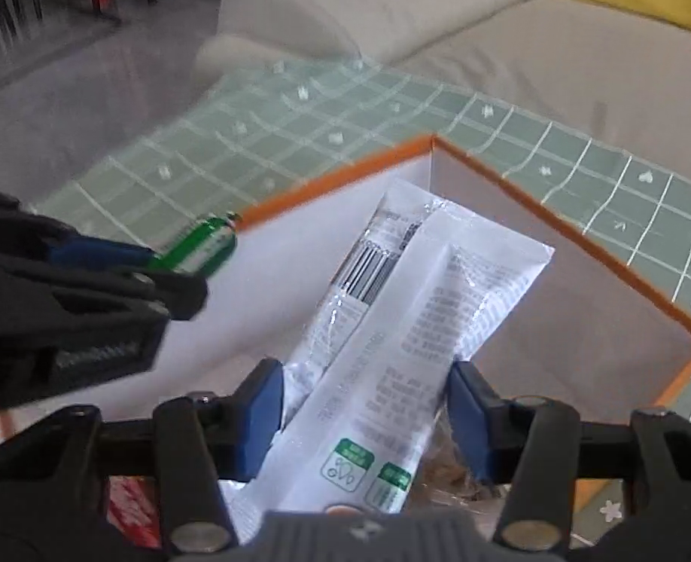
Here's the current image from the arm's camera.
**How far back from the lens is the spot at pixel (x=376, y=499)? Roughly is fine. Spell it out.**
thirteen centimetres

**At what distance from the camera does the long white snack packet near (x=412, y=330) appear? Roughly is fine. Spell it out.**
fifteen centimetres

